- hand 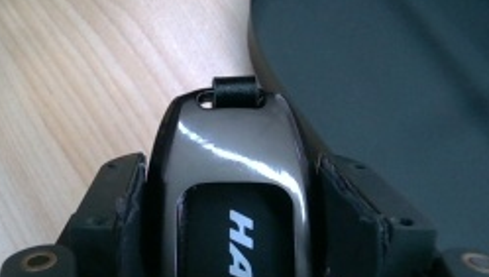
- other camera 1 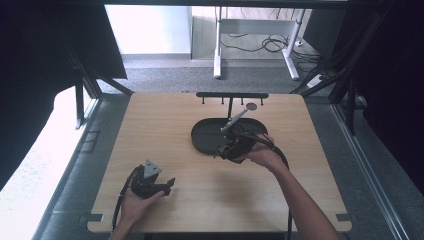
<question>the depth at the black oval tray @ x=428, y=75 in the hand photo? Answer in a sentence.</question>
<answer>From the lens, the black oval tray @ x=428, y=75 in the hand photo is about 250 mm away.</answer>
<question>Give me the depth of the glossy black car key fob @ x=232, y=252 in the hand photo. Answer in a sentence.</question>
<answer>The glossy black car key fob @ x=232, y=252 in the hand photo is at a depth of 83 mm.</answer>
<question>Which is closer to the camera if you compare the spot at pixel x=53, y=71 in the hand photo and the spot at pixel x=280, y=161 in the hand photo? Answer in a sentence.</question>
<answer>Between the spot at pixel x=53, y=71 in the hand photo and the spot at pixel x=280, y=161 in the hand photo, the one that comes first in depth is the spot at pixel x=280, y=161 in the hand photo.</answer>
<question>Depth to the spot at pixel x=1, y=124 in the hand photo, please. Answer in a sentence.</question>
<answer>The spot at pixel x=1, y=124 in the hand photo appears at a camera distance of 229 mm.</answer>
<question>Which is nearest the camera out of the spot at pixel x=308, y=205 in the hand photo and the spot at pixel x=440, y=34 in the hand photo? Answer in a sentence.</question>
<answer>Comparing how far the spot at pixel x=308, y=205 in the hand photo and the spot at pixel x=440, y=34 in the hand photo are from the camera, the nearer is the spot at pixel x=308, y=205 in the hand photo.</answer>
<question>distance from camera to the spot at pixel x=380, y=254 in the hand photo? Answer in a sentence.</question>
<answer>The spot at pixel x=380, y=254 in the hand photo sits 71 mm from the camera.</answer>
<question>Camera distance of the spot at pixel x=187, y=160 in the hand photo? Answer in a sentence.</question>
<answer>The depth at the spot at pixel x=187, y=160 in the hand photo is 88 mm.</answer>
